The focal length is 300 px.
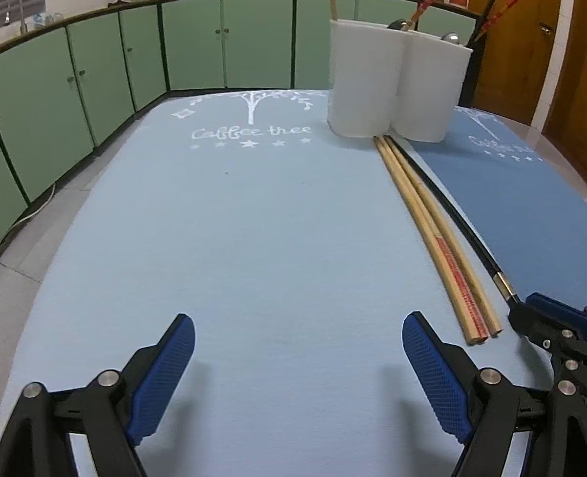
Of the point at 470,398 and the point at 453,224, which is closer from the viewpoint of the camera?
the point at 470,398

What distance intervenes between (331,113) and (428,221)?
0.169m

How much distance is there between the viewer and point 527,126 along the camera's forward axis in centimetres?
196.1

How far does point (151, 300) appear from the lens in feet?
0.522

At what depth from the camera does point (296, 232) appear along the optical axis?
0.659ft

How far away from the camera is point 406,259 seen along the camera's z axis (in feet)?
0.608

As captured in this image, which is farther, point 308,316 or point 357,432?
point 308,316

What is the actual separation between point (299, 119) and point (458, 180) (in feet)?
0.632

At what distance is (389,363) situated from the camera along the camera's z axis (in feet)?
0.445

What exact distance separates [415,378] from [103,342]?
0.168 metres

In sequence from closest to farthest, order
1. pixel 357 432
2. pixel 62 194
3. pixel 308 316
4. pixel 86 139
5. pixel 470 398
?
1. pixel 470 398
2. pixel 357 432
3. pixel 308 316
4. pixel 62 194
5. pixel 86 139

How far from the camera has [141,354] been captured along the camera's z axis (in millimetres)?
83

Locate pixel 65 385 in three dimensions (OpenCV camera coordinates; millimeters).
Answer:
(-126, 81, 114)

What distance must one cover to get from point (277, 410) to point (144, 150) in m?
0.282

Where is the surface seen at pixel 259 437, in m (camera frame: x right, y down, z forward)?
(-0.015, 0.087, 0.110)

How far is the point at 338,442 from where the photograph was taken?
10.9 centimetres

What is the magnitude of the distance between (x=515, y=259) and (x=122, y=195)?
0.329 m

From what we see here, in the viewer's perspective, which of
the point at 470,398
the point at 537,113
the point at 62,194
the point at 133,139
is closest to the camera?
the point at 470,398

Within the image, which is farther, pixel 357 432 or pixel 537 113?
pixel 537 113

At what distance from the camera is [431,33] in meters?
1.339

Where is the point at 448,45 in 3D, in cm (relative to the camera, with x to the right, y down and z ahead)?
(15.4, -19.2, 22.3)

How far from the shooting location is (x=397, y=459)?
0.330 ft

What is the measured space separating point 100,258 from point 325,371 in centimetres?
16.6
